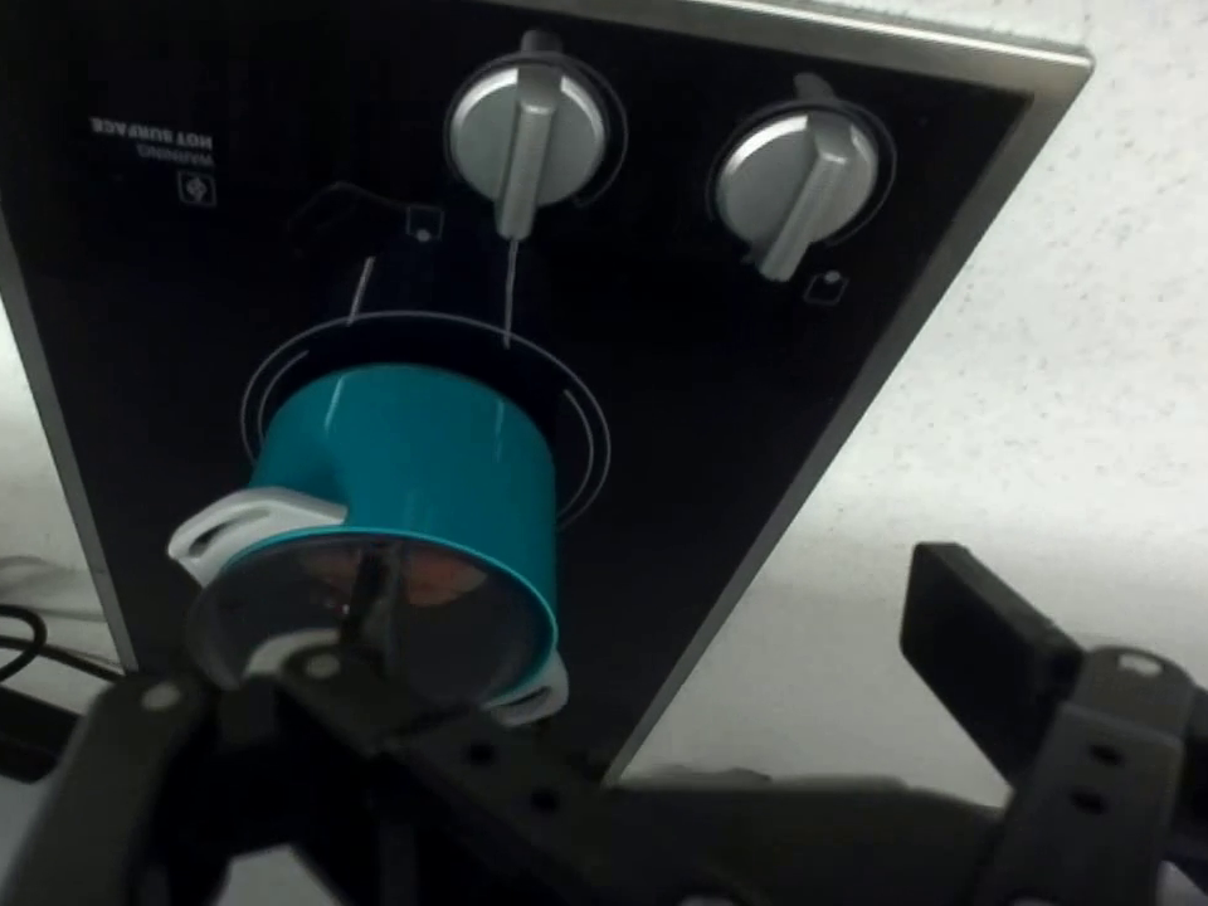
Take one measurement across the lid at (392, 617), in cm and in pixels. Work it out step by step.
Physical size ≈ 11.1 cm
Endpoints: (197, 601), (546, 631)
Size in the image = √((546 - 197)² + (631 - 601)²) = 350 px
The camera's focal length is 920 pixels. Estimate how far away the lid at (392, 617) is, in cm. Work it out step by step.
Distance from the camera = focal length × physical size / size in the image = 920 × 11.1 / 350 = 29.2 cm
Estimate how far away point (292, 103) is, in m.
0.256
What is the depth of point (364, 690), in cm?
11.1
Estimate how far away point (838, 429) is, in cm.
33.3
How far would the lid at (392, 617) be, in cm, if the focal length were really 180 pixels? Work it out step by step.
Distance from the camera = focal length × physical size / size in the image = 180 × 11.1 / 350 = 5.7 cm
